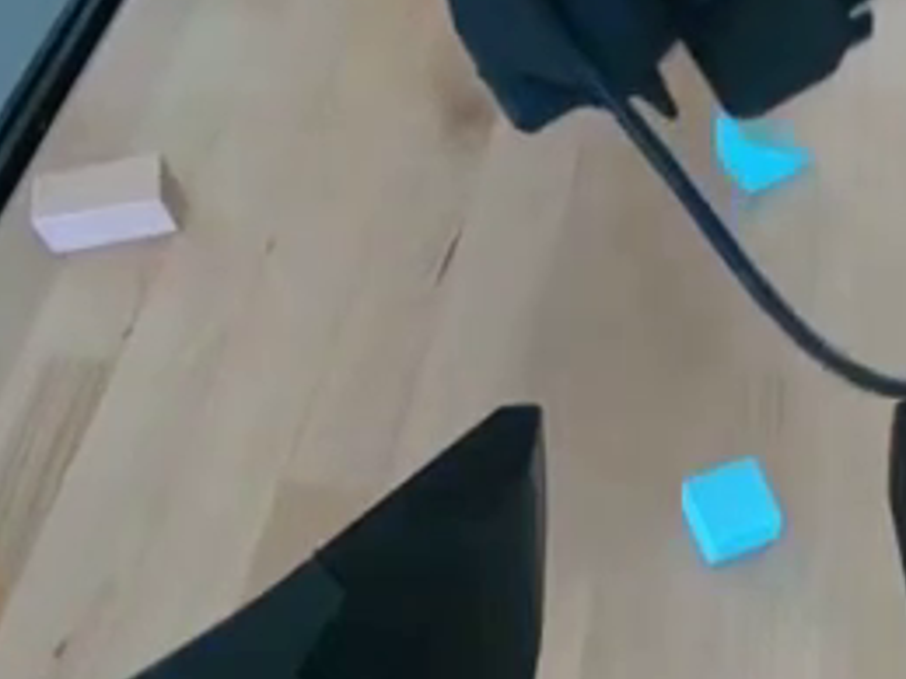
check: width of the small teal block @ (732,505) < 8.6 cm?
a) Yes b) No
a)
